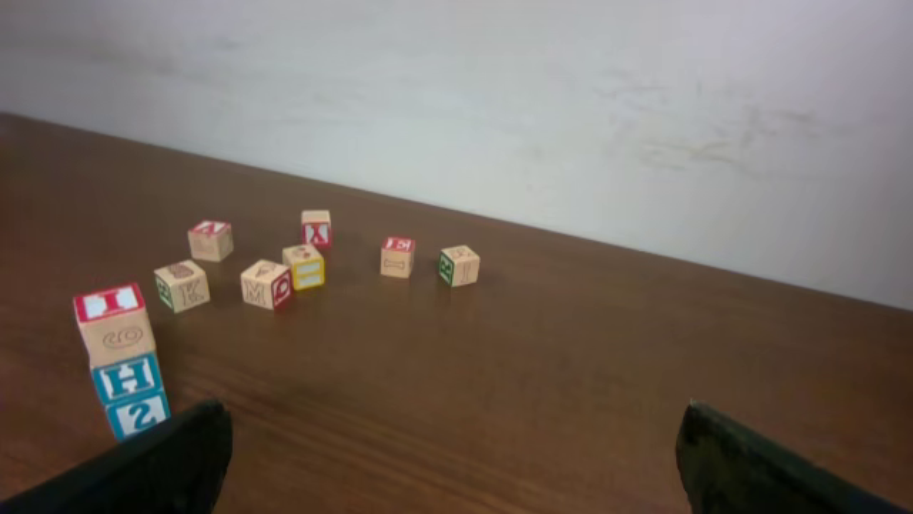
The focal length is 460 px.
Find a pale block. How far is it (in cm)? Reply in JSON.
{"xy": [181, 284], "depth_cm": 38.3}
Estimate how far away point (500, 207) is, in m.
0.64
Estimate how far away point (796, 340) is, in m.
0.46
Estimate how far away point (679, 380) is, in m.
0.39
